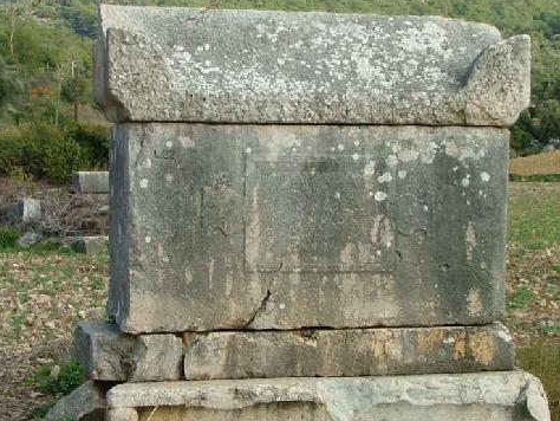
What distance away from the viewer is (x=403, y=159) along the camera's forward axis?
5674mm

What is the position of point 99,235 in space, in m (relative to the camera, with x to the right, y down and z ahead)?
(-2.86, 0.40, 16.69)

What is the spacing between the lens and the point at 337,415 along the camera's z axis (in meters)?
5.48

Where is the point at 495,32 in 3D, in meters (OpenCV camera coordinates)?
(1.23, -1.02, 6.00)

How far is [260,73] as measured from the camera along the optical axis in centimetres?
558

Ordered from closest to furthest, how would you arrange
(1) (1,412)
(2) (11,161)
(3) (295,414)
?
(3) (295,414), (1) (1,412), (2) (11,161)

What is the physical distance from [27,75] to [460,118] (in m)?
38.1

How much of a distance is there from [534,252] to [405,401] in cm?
936

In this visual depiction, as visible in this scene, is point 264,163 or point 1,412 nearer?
point 264,163

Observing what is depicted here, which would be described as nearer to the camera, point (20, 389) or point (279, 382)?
point (279, 382)

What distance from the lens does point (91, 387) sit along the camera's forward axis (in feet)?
18.7

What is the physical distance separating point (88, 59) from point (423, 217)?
132ft

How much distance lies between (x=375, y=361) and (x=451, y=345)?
0.44 meters

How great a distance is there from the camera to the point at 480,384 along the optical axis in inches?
222

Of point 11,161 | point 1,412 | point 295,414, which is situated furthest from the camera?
point 11,161

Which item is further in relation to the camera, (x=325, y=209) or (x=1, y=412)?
(x=1, y=412)

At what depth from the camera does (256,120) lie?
18.1ft

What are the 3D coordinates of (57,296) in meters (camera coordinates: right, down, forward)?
(-2.43, 0.93, 11.45)

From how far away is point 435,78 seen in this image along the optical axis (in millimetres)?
5744

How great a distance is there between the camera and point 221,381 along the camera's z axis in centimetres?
552

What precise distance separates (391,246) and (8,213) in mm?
13591

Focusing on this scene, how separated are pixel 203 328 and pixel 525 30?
47762mm

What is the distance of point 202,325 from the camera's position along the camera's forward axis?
554 cm
